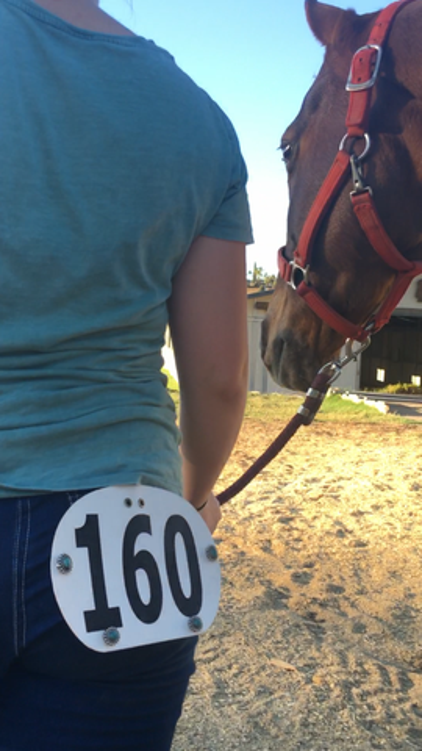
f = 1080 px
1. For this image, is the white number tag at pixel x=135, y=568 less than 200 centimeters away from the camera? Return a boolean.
True
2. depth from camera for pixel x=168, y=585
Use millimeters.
Estimated at 1111 millimeters.
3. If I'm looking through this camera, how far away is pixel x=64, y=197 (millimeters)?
1069 millimeters, roughly.
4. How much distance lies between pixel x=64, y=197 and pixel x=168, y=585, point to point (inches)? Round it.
About 16 inches apart.
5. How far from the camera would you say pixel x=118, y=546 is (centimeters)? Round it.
That's 108 centimeters.
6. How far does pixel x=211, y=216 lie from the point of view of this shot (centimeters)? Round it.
About 115 centimeters from the camera.
